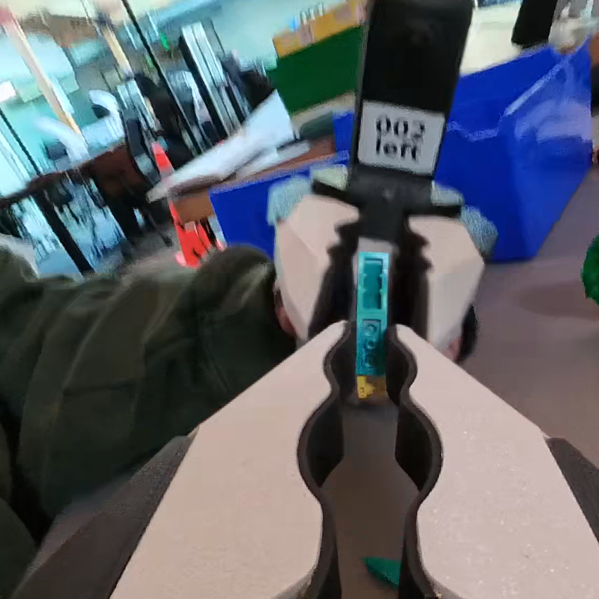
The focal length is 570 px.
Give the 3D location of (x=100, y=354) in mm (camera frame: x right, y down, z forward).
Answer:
(-118, 37, 361)

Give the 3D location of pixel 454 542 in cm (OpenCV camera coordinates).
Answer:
(2.1, 3.3, 7.1)

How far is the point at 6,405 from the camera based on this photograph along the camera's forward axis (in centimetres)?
38.6

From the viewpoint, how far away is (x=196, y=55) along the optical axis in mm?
1762

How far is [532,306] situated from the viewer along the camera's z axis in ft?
1.109

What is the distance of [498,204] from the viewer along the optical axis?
379 millimetres

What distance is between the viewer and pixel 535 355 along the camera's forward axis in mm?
293

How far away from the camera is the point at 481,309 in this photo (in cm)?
36.2

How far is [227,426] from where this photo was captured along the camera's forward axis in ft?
0.324

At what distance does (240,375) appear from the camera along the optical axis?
0.345m

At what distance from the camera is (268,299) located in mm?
333
